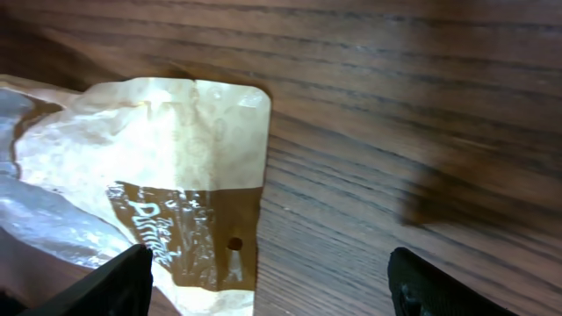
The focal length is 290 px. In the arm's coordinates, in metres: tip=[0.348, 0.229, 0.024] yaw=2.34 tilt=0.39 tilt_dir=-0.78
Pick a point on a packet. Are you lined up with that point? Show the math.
Packet: pixel (147, 153)
Spot straight below the gripper: (306, 210)
Offset right in the image ≈ -0.066 m
Offset up in the image ≈ 0.022 m
Image right, in the arm's axes = (cos(yaw), sin(yaw)) = (cos(2.34), sin(2.34)) = (-0.696, 0.718)
Image up, in the arm's axes = (-sin(yaw), cos(yaw)) = (-0.718, -0.696)
Move = offset right × image right + offset up × image up = -0.066 × (-0.696, 0.718) + 0.022 × (-0.718, -0.696) = (0.030, -0.063) m
Goal = tip + move = (0.348, 0.229) + (0.030, -0.063) = (0.378, 0.166) m
Length of the move = √(0.030² + (-0.063)²) = 0.070 m
Lined up (within 0.02 m)? 0.070 ≥ 0.02, so no
